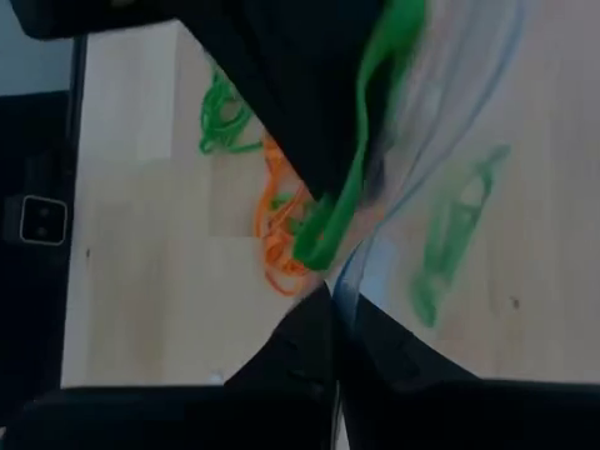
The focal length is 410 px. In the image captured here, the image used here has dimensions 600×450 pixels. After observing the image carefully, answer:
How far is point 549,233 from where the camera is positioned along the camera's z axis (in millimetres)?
263

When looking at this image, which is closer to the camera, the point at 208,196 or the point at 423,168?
the point at 423,168

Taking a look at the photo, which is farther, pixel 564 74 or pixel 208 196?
pixel 208 196

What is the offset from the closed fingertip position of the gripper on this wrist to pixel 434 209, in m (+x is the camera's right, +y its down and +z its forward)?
(0.087, -0.030, 0.179)

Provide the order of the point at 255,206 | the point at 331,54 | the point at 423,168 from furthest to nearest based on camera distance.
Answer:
the point at 255,206 > the point at 423,168 > the point at 331,54

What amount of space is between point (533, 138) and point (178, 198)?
0.28 metres

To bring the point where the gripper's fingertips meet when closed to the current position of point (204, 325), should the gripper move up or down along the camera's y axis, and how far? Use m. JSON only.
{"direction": "down", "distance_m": 0.065}

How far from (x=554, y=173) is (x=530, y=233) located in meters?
0.04

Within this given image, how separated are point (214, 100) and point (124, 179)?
0.12 m

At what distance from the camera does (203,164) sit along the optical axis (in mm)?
358

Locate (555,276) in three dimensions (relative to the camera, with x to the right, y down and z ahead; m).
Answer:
(0.160, 0.033, 0.259)

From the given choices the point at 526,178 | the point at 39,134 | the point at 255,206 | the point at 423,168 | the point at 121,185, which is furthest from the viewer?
the point at 39,134

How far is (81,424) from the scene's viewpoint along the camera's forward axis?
0.04 meters

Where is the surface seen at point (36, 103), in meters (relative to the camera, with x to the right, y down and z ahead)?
(-0.298, -0.138, 0.447)

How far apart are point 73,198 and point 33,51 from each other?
4.937 feet

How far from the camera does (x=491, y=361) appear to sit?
0.867ft

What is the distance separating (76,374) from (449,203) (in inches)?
14.31

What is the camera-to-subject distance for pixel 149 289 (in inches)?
14.17

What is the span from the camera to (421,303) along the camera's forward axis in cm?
28.3

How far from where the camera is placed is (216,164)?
0.35 meters

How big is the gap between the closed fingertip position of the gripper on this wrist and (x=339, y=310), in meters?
0.03

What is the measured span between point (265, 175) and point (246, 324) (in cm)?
12.1

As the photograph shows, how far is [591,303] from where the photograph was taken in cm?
25.1

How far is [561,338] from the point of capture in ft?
0.83

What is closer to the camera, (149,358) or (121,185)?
(149,358)

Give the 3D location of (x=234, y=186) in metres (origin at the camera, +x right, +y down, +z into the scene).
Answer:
(-0.056, -0.032, 0.344)

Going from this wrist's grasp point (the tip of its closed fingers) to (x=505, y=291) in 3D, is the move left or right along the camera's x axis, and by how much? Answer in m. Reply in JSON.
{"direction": "right", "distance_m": 0.126}
